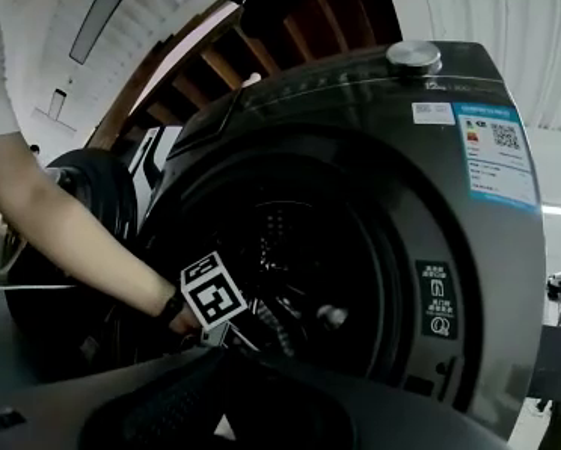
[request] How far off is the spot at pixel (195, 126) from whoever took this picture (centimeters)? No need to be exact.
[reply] 43 cm
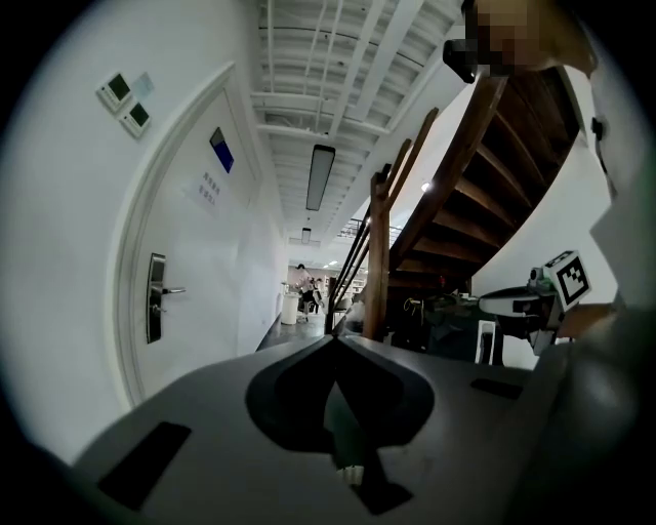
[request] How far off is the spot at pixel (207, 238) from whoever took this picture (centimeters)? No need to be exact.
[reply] 72 cm
